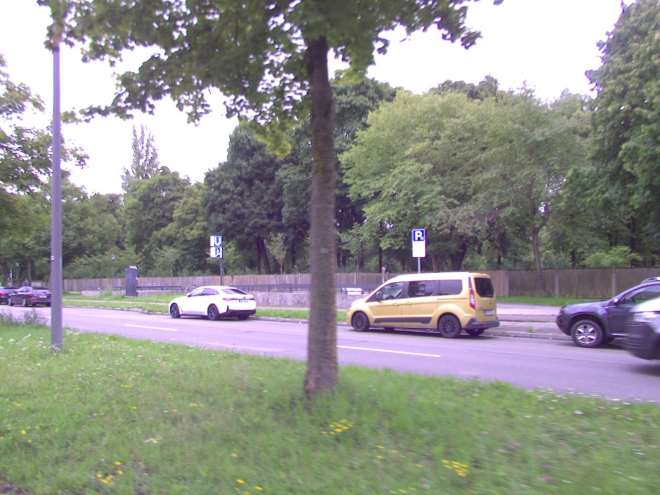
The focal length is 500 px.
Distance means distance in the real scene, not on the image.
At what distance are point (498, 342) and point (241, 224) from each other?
42.1 metres

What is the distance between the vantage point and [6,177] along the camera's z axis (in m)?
12.0

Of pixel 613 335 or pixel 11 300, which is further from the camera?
pixel 11 300

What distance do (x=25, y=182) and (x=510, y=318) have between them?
15.9m

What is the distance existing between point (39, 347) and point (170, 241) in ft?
186

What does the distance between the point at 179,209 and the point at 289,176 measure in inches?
749

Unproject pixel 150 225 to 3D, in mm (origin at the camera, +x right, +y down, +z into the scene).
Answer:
(-23944, -2834, 66285)

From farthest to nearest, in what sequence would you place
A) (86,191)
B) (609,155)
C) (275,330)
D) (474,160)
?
(86,191) > (474,160) > (609,155) > (275,330)

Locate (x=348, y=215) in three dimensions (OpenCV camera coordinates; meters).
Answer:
(1.77, -3.11, 50.26)

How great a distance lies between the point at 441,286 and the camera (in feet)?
46.9

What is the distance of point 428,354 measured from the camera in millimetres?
10334

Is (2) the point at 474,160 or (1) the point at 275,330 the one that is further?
(2) the point at 474,160

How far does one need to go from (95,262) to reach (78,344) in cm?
5827

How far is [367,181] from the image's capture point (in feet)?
116

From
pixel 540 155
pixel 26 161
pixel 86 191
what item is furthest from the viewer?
pixel 86 191

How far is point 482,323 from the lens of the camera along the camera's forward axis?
13.6 metres

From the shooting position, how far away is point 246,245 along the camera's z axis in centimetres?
6144

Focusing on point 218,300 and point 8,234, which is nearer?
point 8,234

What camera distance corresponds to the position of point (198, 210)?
2332 inches

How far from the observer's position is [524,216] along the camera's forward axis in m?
26.9

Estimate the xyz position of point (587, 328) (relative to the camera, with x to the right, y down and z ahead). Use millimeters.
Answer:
(6064, 1874, 12008)

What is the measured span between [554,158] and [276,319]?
14528 millimetres

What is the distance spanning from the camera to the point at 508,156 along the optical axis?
26788 mm
